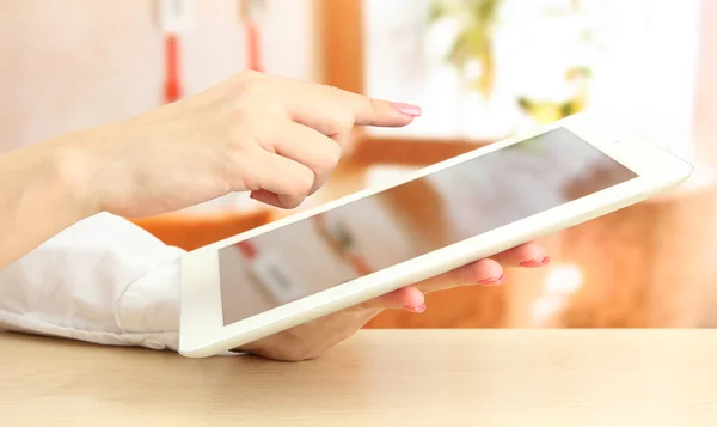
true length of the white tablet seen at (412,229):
8.8in.
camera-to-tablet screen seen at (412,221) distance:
26.4in.
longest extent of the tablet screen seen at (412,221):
7.3in.
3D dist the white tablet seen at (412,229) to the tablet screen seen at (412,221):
0.4in.
